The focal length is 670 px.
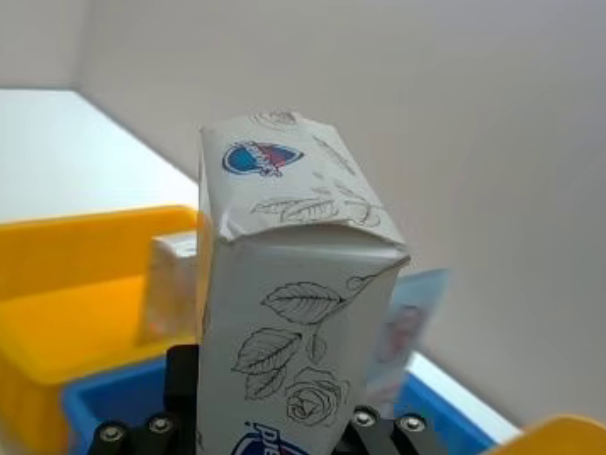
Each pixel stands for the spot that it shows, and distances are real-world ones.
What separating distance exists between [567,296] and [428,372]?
13.6 cm

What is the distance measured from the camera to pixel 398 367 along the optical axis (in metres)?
0.390

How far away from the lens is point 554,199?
53.6 cm

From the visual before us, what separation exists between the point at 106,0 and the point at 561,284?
747 mm

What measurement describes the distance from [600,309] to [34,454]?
0.418m

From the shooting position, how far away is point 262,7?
74.2 centimetres

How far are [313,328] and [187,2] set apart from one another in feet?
2.566

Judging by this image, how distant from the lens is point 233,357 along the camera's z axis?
125 mm

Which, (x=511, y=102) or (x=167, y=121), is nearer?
(x=511, y=102)

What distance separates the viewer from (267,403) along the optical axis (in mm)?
131

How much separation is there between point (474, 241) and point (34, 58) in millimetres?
735

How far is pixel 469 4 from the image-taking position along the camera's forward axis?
1.878ft

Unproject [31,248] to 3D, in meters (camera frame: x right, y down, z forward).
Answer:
(-0.218, 0.016, 0.518)

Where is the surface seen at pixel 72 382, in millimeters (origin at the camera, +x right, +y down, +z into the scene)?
(-136, 91, 377)

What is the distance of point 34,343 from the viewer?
495 mm

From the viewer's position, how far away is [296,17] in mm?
710

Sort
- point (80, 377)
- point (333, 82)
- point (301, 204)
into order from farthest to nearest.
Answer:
1. point (333, 82)
2. point (80, 377)
3. point (301, 204)

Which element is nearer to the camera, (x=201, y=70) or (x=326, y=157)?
(x=326, y=157)

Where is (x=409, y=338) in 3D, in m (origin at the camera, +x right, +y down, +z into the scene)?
(0.061, 0.064, 0.386)

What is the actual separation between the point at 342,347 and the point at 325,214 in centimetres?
2.6

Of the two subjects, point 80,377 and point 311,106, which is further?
point 311,106

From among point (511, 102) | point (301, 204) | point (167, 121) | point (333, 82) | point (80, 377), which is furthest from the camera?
point (167, 121)

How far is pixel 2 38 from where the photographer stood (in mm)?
950
